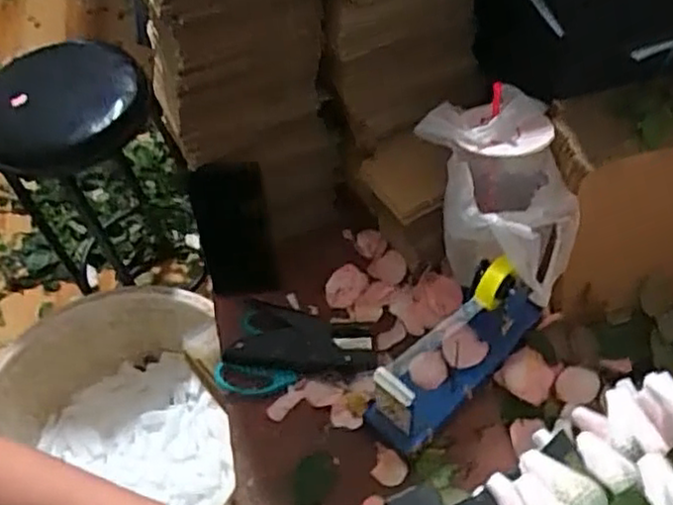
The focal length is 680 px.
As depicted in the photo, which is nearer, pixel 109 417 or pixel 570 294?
pixel 570 294

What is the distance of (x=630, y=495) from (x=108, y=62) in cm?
109.4

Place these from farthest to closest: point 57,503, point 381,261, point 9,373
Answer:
point 9,373, point 381,261, point 57,503

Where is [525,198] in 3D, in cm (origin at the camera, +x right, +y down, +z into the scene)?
(17.5, -5.0, 63.1)

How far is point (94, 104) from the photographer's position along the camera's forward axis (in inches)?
42.74

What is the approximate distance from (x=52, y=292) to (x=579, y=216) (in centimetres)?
161.7

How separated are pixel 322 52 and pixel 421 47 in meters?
0.109

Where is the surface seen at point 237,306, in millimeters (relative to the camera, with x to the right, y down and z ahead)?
(-113, 61, 779)

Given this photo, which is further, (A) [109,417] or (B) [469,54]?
(A) [109,417]

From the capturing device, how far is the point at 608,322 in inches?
28.50

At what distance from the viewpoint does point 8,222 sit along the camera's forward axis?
195.5 cm

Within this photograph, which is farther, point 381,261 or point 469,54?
point 381,261

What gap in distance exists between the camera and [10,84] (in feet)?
3.876

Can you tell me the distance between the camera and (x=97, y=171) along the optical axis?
191.7cm

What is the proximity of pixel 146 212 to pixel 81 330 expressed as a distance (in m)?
0.514

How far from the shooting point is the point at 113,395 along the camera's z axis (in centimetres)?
143.2

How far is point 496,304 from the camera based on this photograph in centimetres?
63.3

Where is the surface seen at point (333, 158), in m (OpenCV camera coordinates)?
(-0.004, -0.108, 0.789)

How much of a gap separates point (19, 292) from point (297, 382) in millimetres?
1460

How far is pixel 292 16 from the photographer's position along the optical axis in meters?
0.638

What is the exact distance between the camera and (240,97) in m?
0.651

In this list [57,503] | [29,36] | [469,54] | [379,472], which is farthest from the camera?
[29,36]

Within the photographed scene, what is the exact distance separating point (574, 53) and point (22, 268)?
1.724 meters
